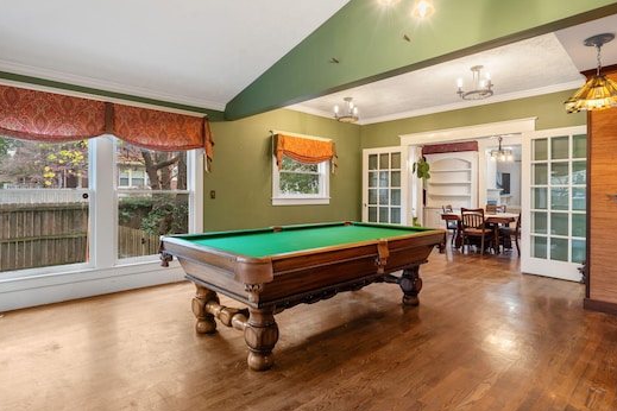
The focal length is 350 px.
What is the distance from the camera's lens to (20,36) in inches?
115

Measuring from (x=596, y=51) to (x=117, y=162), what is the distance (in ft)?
16.2

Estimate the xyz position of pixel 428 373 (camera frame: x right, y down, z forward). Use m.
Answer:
(0.76, 1.06, 2.27)

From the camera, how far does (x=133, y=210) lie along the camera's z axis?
4.25 meters

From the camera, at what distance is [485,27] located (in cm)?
232

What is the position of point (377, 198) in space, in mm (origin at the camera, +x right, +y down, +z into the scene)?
(1342, -135, 6911)

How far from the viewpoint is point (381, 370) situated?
2318mm

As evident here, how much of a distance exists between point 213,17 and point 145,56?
0.88 m

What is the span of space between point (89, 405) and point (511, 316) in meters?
3.37

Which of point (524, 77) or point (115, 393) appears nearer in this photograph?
point (115, 393)

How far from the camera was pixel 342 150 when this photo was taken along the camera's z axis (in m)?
6.70

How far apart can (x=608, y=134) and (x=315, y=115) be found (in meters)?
3.94

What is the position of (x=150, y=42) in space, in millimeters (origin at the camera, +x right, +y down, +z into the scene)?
(-1514, -1563, 3270)

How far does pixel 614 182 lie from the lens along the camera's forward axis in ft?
11.2

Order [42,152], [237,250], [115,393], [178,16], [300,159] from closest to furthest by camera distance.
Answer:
[115,393]
[237,250]
[178,16]
[42,152]
[300,159]

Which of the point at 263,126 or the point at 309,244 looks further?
the point at 263,126

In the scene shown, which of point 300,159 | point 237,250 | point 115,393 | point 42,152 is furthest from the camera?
point 300,159

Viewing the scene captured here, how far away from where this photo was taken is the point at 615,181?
3398 mm

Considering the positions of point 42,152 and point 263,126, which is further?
point 263,126

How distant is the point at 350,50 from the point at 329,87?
1.22ft

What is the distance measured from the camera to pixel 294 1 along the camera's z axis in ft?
10.1

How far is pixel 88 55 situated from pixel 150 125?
3.24ft

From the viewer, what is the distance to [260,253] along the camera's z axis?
2332 millimetres
